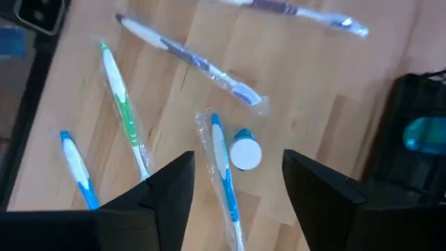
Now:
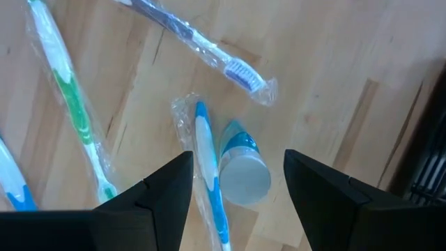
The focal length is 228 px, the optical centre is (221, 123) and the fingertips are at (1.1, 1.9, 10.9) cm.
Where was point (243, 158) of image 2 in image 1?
[242, 142]
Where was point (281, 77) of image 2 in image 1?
[273, 94]
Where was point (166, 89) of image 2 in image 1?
[191, 106]
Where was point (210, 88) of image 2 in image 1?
[222, 104]
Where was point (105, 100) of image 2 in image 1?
[148, 114]
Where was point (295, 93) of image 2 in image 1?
[284, 106]
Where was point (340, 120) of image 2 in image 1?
[318, 126]
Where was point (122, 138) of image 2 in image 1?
[159, 141]
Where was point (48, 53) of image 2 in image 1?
[111, 83]
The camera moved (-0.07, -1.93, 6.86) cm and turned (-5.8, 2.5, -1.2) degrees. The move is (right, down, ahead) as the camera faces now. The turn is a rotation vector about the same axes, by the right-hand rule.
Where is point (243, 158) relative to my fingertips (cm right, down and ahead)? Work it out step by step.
Same point in image 1: (242, 142)
Lens distortion: small
Corrected for the turn = (242, 142) rotated by (5.8, -2.5, 1.2) degrees = (232, 119)
Shift in y = 119 - 158 = -39 px
Pixels from centre = 119 - 123 = -4 px
Depth = (focal length × move down - pixels from centre × move ahead) / shift = (228 × (-1.93) - (-4) × 6.86) / (-39) = (-440.04 - (-27.44)) / (-39) = -412.6 / (-39) = 10.6 cm
Right of the camera = (x - centre x) × depth / focal length = (243 - 221) × 10.6 / 228 = 1.0 cm
Down from the camera = (y - centre y) × depth / focal length = (158 - 123) × 10.6 / 228 = 1.6 cm
From the fingertips = (right, down, depth) - fingertips = (1.0, 1.6, 10.6) - (1.1, 1.9, 10.9) = (-0.1, -0.3, -0.3) cm
Between the fingers? yes
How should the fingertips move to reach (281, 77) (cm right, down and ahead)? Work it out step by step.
Same point in image 1: (273, 94)
Lens distortion: small
Corrected for the turn = (273, 94) rotated by (5.8, -2.5, 1.2) degrees = (264, 72)
Shift in x = 264 - 281 = -17 px
Pixels from centre = 264 - 221 = 43 px
Depth = (focal length × move right - pixels from centre × move ahead) / shift = (228 × (-0.07) - 43 × 6.86) / (-17) = (-15.96 - 294.98) / (-17) = -310.94 / (-17) = 18.3 cm
Right of the camera = (x - centre x) × depth / focal length = (281 - 221) × 18.3 / 228 = 4.8 cm
Down from the camera = (y - centre y) × depth / focal length = (77 - 123) × 18.3 / 228 = -3.7 cm
From the fingertips = (right, down, depth) - fingertips = (4.8, -3.7, 18.3) - (1.1, 1.9, 10.9) = (3.7, -5.6, 7.4) cm
Between the fingers? no
